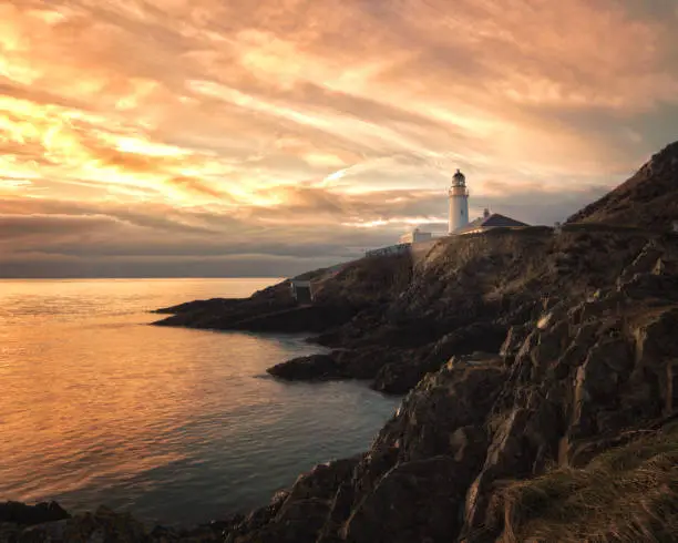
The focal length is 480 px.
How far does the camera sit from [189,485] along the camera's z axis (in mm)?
16750

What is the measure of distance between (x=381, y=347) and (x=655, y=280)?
2792cm

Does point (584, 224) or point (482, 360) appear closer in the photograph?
point (482, 360)

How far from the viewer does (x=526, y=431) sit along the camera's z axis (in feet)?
30.5

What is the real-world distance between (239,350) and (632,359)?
44.3m

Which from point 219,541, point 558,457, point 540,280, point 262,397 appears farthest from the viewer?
point 540,280

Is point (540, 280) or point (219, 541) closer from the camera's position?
point (219, 541)

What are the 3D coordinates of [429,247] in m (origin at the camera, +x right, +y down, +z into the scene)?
(13.64, -3.60, 72.25)

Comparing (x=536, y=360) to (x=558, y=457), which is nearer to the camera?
(x=558, y=457)

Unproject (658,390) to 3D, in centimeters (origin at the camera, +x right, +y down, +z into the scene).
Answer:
(573, 214, 858)

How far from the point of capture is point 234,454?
772 inches

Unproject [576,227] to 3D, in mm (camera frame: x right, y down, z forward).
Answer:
(26388, -4859, 53125)

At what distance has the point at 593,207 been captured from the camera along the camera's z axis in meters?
78.2

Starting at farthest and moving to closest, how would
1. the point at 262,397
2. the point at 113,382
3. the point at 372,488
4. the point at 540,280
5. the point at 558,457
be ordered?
the point at 540,280
the point at 113,382
the point at 262,397
the point at 372,488
the point at 558,457

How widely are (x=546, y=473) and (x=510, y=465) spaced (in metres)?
1.46

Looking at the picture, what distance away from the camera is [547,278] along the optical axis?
47875 millimetres

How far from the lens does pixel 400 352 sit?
124 ft

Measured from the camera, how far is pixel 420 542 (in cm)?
888

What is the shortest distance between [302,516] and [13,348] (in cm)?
5815

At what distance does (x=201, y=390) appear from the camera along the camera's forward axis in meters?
32.3

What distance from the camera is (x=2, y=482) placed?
17531 millimetres

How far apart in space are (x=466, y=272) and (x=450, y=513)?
157ft

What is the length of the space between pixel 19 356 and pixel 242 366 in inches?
1041
